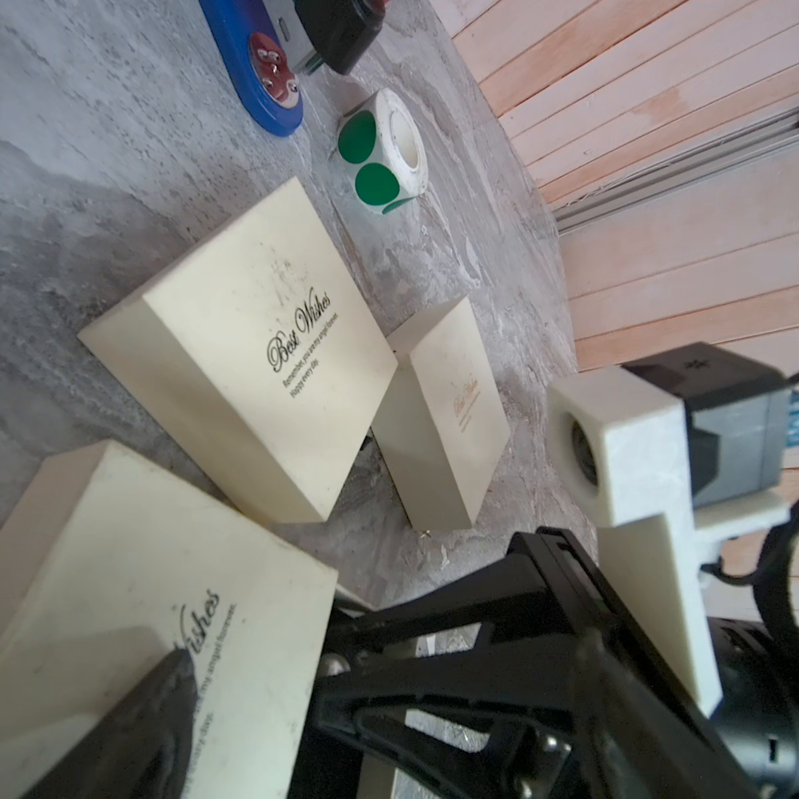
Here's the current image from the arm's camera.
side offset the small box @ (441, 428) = Right by 2.8 cm
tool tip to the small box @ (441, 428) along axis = 12.3 cm
